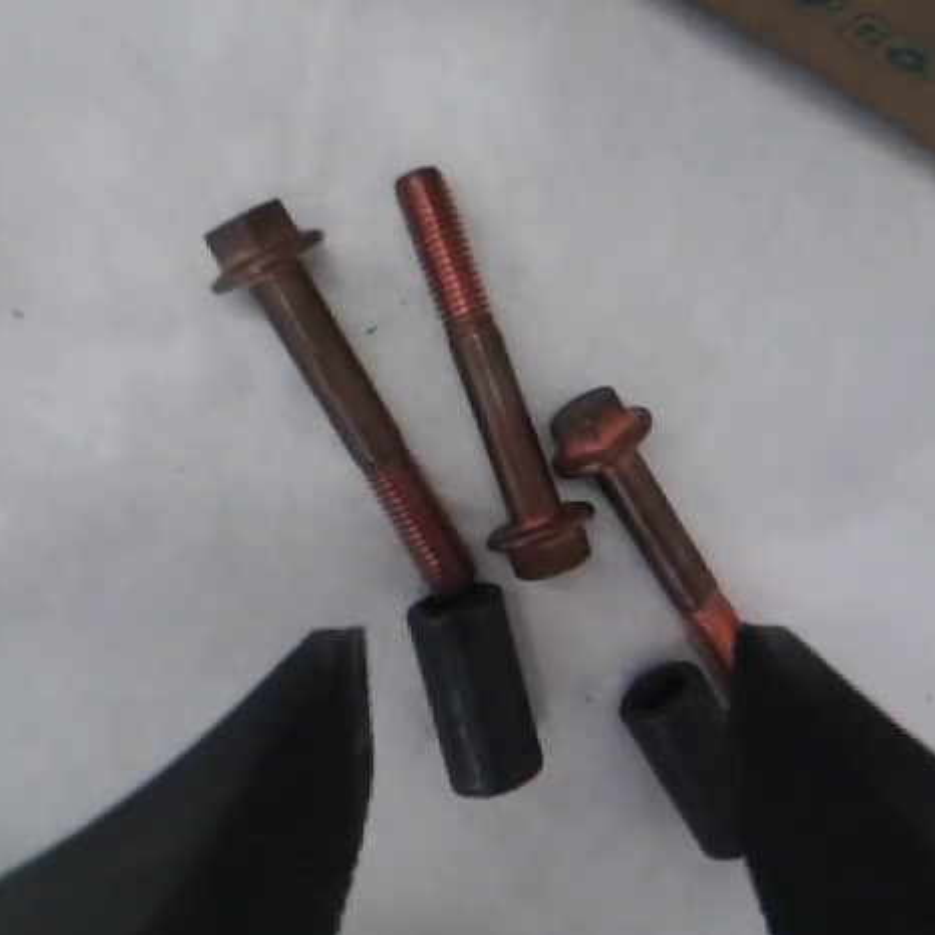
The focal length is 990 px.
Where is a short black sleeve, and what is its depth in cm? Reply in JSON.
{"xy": [474, 689], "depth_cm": 17.1}
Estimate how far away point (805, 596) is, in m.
0.205
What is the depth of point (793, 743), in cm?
9.5
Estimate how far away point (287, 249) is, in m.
0.159
